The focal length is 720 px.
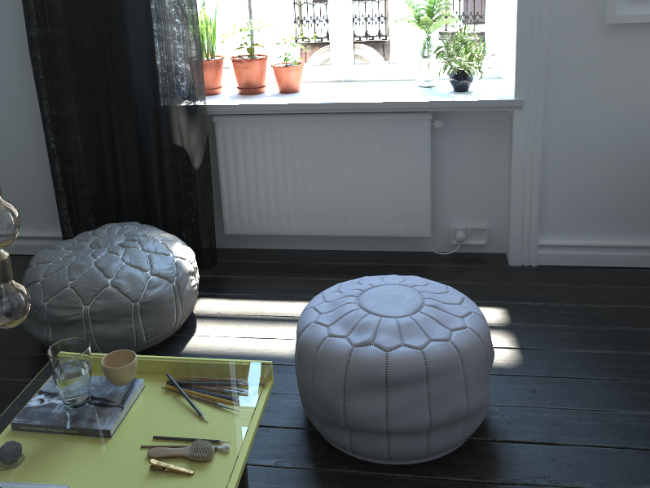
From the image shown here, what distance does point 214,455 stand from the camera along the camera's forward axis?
35.4ft

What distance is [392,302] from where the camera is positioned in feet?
7.29

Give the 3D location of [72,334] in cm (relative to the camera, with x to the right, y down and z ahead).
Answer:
(-90, 32, 259)

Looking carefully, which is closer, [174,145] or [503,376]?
[503,376]

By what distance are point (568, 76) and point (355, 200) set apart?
1.07 metres

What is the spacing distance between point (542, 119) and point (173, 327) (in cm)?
174

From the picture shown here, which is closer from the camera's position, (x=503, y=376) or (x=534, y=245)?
(x=503, y=376)

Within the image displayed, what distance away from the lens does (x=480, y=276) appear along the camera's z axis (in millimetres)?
3224

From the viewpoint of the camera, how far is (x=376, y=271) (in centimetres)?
331

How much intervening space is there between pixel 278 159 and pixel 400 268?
753mm

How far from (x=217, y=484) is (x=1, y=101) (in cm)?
831

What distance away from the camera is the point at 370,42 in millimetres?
3496

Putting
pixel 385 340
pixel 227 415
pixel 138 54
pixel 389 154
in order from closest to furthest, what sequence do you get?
1. pixel 385 340
2. pixel 138 54
3. pixel 389 154
4. pixel 227 415

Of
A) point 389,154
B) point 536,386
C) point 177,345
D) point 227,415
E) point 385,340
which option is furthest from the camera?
point 227,415

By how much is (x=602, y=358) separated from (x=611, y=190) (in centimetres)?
88

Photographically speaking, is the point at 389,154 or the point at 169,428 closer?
the point at 389,154

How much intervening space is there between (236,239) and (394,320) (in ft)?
5.35

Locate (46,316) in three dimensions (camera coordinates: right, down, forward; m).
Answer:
(-1.00, 0.26, 2.60)

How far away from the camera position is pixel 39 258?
9.13 ft

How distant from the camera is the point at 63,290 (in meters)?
2.57

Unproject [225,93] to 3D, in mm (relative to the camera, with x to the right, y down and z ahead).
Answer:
(-487, -734, 3434)

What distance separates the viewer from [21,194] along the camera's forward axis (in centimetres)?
354

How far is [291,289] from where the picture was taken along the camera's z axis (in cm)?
318
